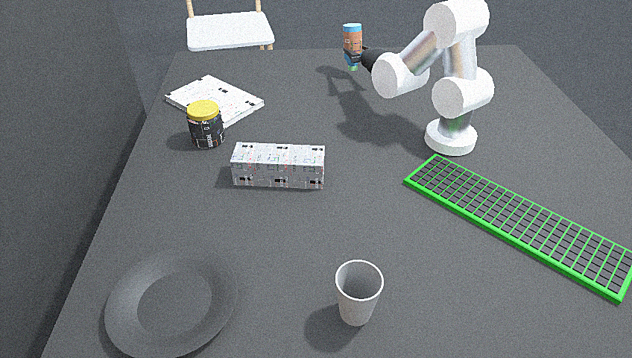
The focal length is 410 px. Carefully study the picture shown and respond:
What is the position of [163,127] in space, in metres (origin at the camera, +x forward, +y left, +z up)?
(1.063, 0.395, 0.132)

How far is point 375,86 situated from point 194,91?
1.719ft

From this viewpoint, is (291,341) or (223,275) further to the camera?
(223,275)

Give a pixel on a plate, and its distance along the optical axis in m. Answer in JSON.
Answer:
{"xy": [171, 303], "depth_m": 0.680}

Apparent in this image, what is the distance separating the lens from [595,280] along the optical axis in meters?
0.706

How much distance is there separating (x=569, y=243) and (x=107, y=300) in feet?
2.684

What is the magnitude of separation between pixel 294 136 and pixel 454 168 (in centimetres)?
39.3

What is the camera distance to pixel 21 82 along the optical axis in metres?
0.854

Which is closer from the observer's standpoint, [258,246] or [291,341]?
[291,341]

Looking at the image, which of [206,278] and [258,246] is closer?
[206,278]

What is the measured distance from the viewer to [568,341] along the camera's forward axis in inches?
25.18

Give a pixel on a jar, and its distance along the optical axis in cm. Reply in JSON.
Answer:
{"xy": [205, 124], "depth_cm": 94.6}

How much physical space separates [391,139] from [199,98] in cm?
54.1

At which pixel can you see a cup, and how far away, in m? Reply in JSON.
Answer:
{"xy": [358, 286], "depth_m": 0.671}

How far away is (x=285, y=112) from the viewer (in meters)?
1.120

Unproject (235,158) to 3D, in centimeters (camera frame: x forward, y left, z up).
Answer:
(86.5, 17.0, 4.3)

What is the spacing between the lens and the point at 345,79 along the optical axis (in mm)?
1263

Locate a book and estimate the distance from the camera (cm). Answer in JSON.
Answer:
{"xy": [219, 92], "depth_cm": 116.3}

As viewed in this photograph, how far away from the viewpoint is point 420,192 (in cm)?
88.3

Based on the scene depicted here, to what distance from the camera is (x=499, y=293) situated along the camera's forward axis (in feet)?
2.305

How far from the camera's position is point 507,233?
784 millimetres
